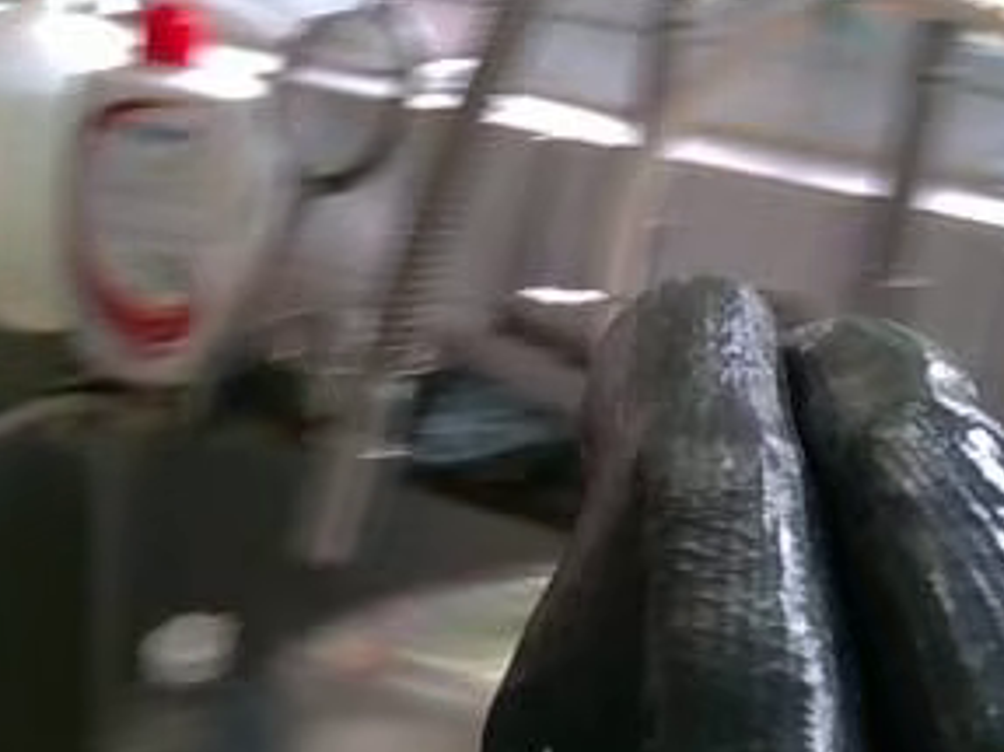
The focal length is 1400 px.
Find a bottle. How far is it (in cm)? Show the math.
Pixel: (183, 190)
Opposite edges: (78, 153), (281, 153)
Apparent size = 281 - 78 = 203 px
True size ≈ 8.3 cm
Depth = focal length * true size / apparent size = 1400 * 8.3 / 203 = 57.2 cm
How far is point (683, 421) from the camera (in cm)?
7.3
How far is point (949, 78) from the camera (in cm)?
53.6
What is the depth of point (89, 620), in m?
0.62
